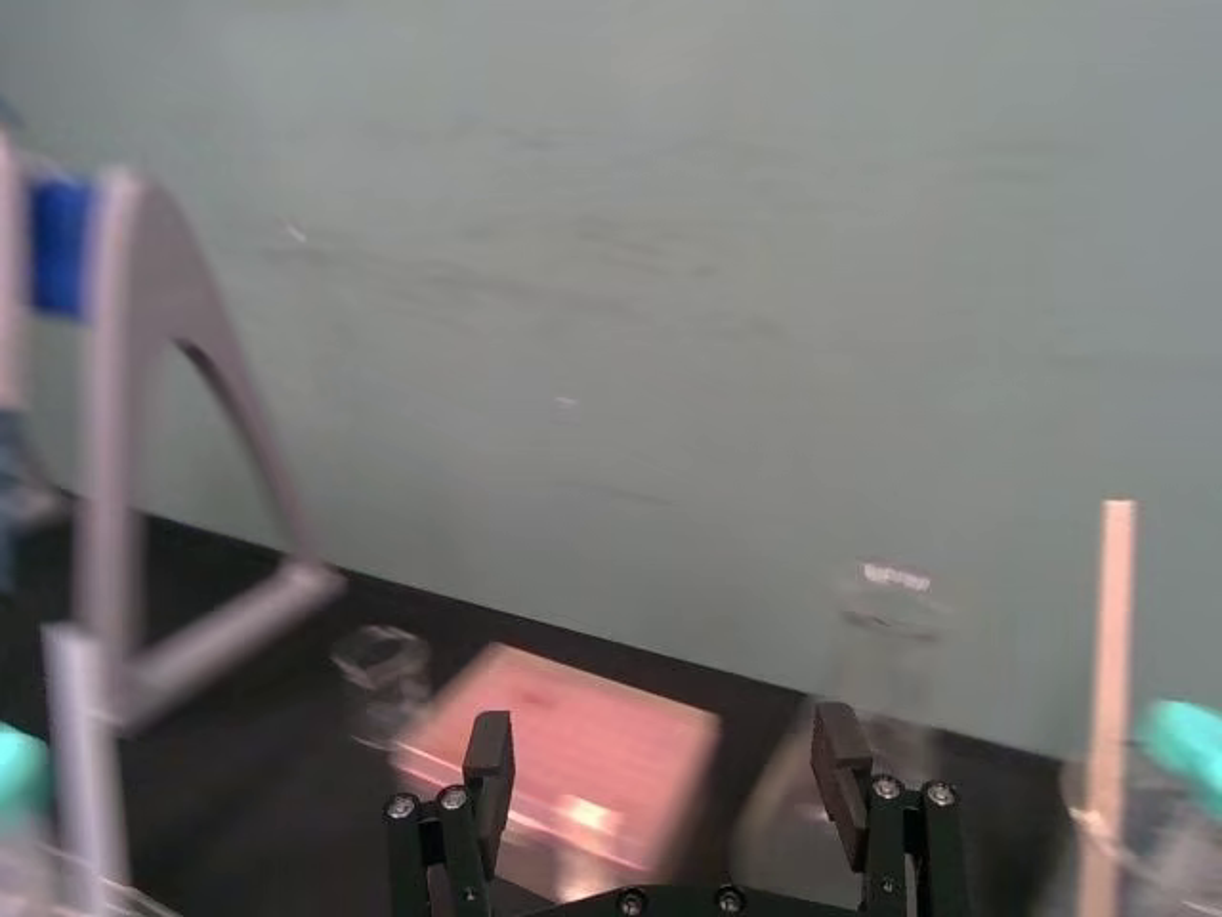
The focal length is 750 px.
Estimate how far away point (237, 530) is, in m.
0.99
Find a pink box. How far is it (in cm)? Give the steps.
Location: (613, 755)
Edge pixels: (512, 882), (581, 671)
Apparent size = sqrt((581 - 512)^2 + (882 - 671)^2) = 222 px
Real size: about 9.5 cm
Depth = focal length * real size / apparent size = 750 * 9.5 / 222 = 32.1 cm
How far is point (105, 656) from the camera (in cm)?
37.9
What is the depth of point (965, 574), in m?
0.65
